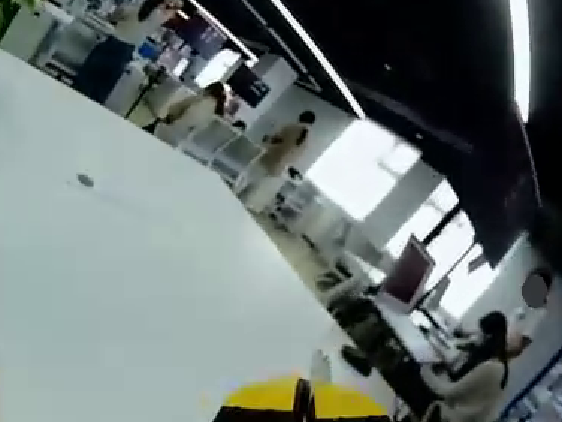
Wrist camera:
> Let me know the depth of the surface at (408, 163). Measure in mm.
around 5049 millimetres
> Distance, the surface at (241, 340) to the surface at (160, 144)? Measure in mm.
around 848 millimetres
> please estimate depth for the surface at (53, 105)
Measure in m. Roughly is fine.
around 0.63 metres
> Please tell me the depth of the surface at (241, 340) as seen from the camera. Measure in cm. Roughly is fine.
around 48 centimetres
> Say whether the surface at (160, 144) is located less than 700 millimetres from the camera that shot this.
no
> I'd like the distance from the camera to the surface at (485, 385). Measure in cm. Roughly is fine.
around 125 centimetres
